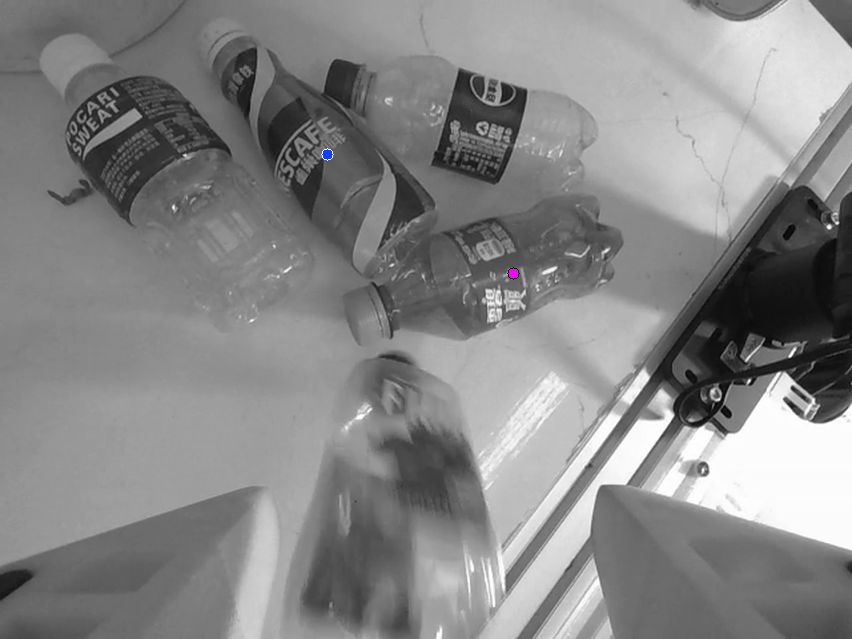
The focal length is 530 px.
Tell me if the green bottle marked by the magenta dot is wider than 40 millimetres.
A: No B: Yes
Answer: B: Yes
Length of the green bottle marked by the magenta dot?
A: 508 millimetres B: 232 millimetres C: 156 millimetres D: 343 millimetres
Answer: C: 156 millimetres
